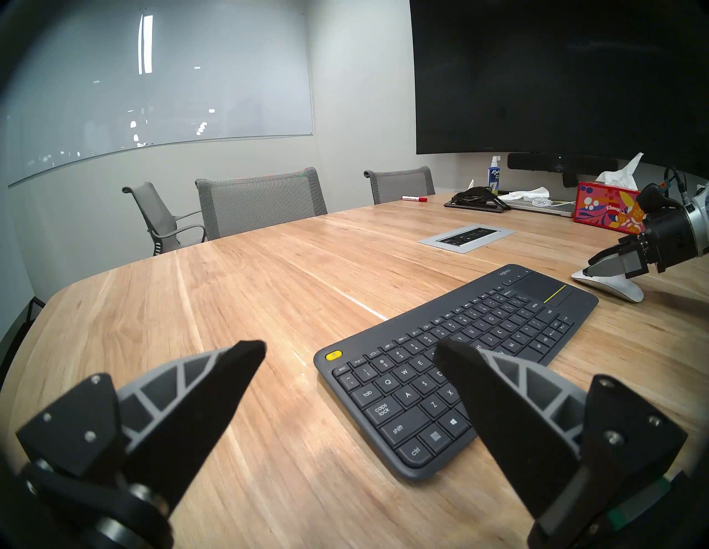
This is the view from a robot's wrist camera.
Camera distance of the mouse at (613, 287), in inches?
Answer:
12.8
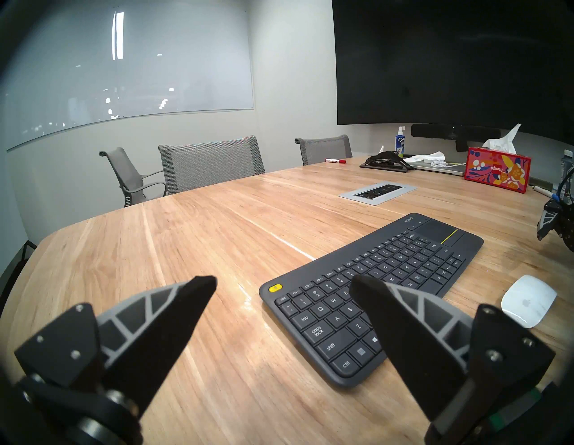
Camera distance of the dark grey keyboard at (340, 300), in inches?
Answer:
8.6
